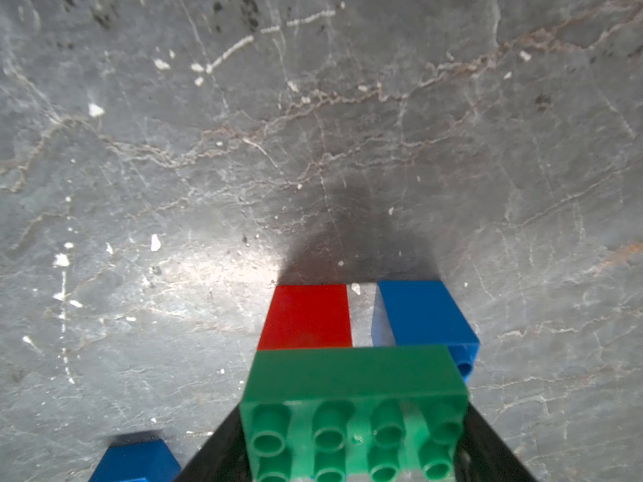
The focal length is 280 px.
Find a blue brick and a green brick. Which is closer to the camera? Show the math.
Blue brick: at (418, 316), depth ≈ 11.3 cm
Green brick: at (343, 412), depth ≈ 7.4 cm
Comparison: 7.4 < 11.3
Answer: green brick
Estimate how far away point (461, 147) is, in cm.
10.9
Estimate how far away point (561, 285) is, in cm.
14.6
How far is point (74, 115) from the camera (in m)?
0.092
